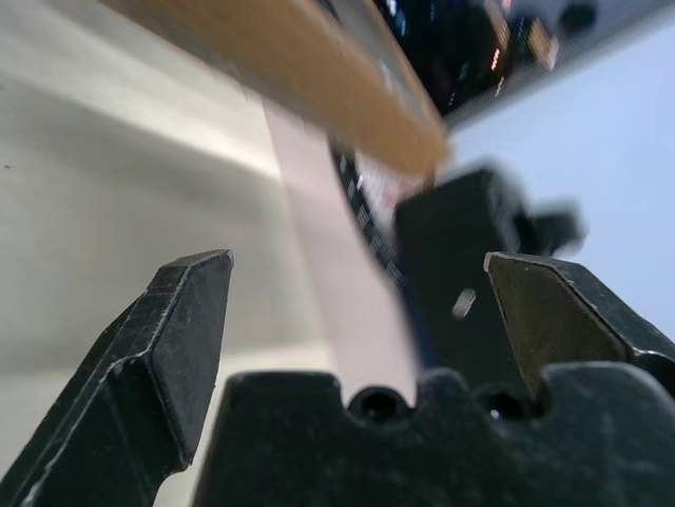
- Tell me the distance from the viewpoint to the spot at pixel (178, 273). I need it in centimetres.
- 7.8 centimetres from the camera.
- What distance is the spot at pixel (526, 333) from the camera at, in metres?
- About 0.089 metres.
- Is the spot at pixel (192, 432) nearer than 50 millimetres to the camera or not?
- no
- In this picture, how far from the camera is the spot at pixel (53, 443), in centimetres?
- Depth: 5.0 centimetres.
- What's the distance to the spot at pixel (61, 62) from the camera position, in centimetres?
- I'd estimate 18.9 centimetres.
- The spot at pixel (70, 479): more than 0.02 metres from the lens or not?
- yes
